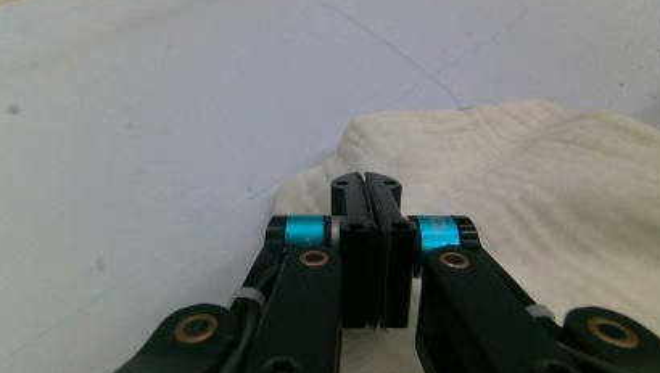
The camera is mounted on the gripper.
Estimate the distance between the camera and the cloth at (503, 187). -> About 129 mm.
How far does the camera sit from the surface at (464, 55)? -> About 225 mm.
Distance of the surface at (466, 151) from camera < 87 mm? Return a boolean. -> False
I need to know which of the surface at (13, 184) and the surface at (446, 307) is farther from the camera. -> The surface at (13, 184).
